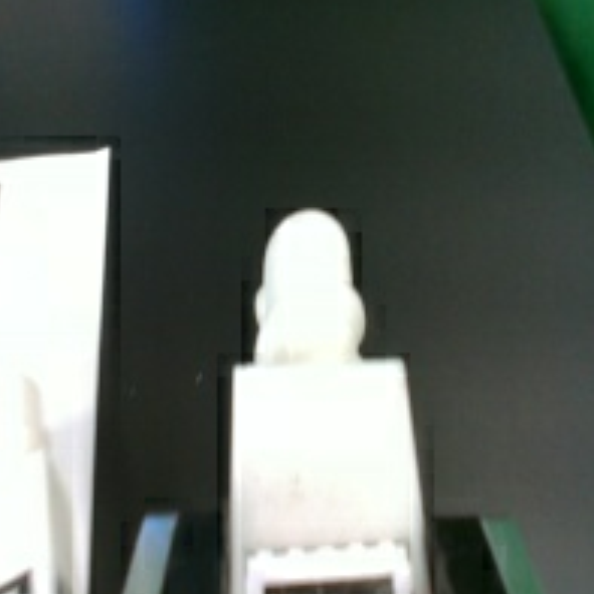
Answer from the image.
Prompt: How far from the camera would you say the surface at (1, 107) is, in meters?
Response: It's roughly 0.247m from the lens.

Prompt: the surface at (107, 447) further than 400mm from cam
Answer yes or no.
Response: no

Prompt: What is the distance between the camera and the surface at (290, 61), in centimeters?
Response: 27.5cm from the camera.

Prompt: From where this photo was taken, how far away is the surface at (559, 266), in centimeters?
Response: Looks like 22.9cm.

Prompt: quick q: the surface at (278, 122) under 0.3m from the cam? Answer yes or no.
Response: yes

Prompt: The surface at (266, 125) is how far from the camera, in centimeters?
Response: It's roughly 25.4cm from the lens.

